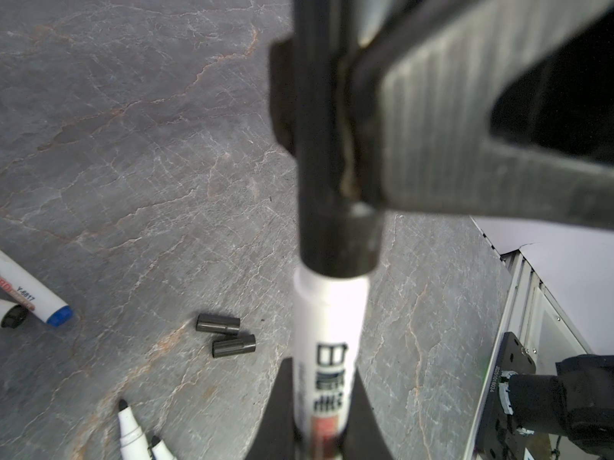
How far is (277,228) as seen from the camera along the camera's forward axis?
293mm

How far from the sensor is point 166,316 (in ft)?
0.701

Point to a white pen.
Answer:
[330,318]

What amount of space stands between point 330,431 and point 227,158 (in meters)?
0.279

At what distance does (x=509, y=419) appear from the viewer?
0.341m

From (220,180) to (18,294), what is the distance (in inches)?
6.65

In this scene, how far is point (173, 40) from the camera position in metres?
0.320

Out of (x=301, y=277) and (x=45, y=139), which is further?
(x=45, y=139)

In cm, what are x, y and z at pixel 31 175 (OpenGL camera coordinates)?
(-21.5, 4.0, -20.6)

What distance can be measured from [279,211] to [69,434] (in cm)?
22.7

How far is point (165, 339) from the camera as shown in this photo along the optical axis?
0.208m

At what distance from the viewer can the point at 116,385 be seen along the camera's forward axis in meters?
0.185

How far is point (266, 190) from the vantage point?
303 mm

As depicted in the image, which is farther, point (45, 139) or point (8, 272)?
point (45, 139)

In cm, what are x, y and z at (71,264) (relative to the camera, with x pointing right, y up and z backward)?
(-17.6, -2.4, -19.8)

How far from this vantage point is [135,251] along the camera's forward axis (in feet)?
0.721

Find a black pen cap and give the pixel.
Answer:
[336,159]

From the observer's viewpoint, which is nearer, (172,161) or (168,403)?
(168,403)

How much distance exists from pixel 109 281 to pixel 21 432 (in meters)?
0.090
